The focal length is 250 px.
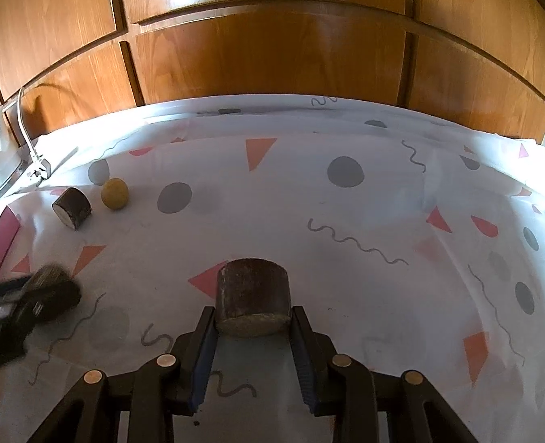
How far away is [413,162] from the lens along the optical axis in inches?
7.22

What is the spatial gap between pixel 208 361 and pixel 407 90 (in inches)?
15.01

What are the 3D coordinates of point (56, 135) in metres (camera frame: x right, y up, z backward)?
(-0.370, 0.165, -0.292)

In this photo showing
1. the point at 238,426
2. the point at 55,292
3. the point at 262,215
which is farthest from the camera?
the point at 262,215

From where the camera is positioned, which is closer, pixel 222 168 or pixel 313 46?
pixel 222 168

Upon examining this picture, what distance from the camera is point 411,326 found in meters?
0.112

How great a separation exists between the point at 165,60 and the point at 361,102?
0.884ft

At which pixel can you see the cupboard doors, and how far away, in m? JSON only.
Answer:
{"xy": [258, 44], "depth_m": 0.261}

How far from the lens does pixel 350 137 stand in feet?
0.654

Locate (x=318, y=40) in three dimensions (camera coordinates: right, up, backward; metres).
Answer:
(0.063, 0.232, -0.252)

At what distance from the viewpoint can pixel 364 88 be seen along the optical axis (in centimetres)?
29.0

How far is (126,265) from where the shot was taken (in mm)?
143

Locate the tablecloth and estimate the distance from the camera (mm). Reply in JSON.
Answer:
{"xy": [339, 215], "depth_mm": 170}

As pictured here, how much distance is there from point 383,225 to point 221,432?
16.1 centimetres

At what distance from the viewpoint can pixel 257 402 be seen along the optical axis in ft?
0.289

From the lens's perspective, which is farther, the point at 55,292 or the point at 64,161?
the point at 64,161

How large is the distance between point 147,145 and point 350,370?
0.290 metres

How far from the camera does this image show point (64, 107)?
29.4 cm

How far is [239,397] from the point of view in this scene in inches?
3.53
